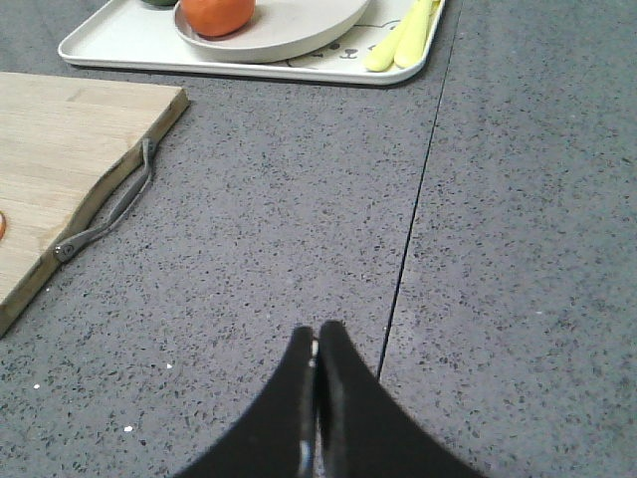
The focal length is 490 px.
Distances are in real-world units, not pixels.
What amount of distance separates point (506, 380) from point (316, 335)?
93 millimetres

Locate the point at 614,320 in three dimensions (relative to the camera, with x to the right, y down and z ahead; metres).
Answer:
(0.150, 0.047, 0.248)

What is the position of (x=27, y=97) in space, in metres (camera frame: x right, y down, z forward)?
(-0.263, -0.119, 0.451)

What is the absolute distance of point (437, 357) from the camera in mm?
248

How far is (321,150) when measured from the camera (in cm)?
36.6

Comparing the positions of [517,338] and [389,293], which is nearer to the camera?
[517,338]

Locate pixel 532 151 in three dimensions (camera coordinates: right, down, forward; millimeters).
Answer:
(148, -51, 335)

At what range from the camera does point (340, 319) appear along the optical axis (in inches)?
10.59

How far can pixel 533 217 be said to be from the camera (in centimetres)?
29.8

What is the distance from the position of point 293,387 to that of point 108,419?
0.677 feet

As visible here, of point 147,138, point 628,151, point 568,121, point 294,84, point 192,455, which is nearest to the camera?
point 192,455

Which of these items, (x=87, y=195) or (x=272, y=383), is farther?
(x=87, y=195)

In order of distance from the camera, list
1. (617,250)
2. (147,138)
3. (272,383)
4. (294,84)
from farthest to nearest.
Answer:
(294,84), (147,138), (617,250), (272,383)

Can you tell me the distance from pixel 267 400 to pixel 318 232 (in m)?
0.234

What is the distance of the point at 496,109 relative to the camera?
0.370 m

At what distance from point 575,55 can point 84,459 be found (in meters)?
0.440

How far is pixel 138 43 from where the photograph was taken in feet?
1.685

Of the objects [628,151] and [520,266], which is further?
[628,151]

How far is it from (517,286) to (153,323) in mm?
205

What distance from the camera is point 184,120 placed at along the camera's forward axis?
0.416m

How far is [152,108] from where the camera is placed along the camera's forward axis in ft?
1.327

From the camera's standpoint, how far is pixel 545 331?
0.249 metres

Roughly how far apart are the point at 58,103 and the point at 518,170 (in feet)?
1.257
